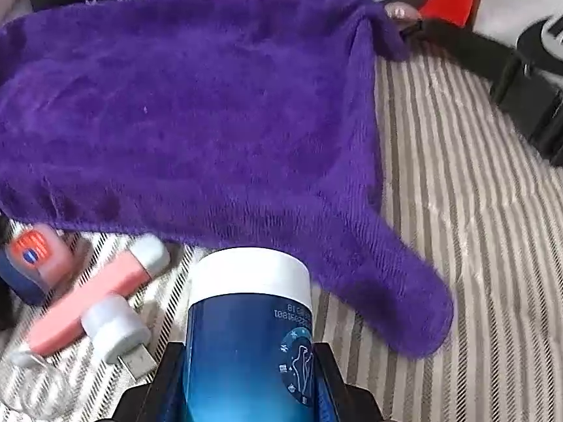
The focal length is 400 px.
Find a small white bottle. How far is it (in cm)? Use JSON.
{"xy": [248, 372], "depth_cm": 8.9}
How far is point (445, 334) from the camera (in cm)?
14.1
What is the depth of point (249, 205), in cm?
15.3
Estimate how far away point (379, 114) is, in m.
0.23
